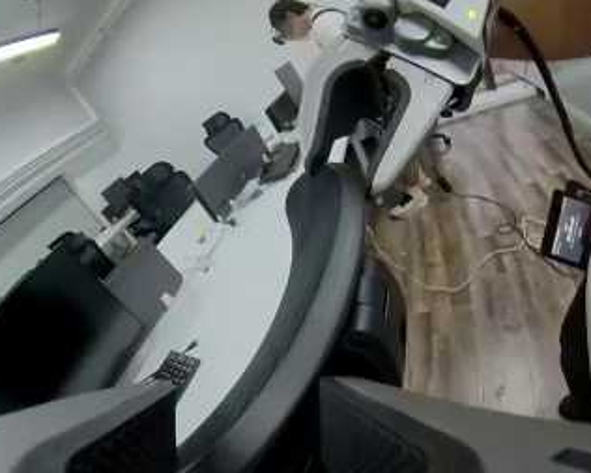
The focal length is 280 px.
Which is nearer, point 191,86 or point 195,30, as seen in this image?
point 195,30

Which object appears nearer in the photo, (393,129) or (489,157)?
(393,129)

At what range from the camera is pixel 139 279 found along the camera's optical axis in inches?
37.19

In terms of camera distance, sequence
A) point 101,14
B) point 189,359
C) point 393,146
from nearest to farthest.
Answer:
point 393,146 → point 189,359 → point 101,14

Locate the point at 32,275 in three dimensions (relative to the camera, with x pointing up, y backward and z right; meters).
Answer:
(-0.103, -0.540, -0.676)

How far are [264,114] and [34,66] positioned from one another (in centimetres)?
328.2

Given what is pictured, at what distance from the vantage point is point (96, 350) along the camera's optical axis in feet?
2.159

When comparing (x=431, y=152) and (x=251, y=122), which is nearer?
(x=431, y=152)

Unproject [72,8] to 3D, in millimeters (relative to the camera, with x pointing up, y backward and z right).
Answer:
(2849, -2209, -2583)

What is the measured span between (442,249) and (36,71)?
4962 millimetres

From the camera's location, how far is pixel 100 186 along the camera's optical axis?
362.3cm

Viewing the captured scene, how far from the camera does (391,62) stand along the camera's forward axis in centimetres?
19.0

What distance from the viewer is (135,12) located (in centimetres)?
247.1

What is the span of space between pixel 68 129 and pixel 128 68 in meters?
1.209

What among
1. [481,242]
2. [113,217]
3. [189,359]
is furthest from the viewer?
[113,217]

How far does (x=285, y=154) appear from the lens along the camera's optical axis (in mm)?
1737

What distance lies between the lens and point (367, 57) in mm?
198

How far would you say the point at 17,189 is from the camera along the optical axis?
8.042 ft

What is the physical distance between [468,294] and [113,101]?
447.4 cm

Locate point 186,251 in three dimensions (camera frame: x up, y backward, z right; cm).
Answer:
(-7.7, -136.3, -55.5)

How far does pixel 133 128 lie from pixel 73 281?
12.165 ft

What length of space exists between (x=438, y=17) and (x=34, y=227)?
14.514ft

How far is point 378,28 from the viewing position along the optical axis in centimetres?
17.9
